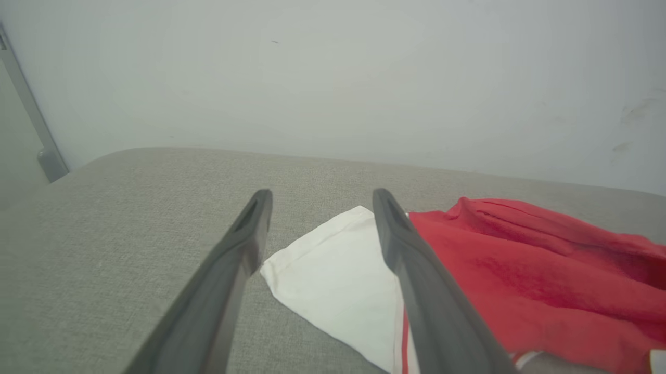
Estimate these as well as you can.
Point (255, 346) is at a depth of 6.7 inches.
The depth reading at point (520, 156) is 24.4 inches.
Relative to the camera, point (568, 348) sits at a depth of 6.3 inches.
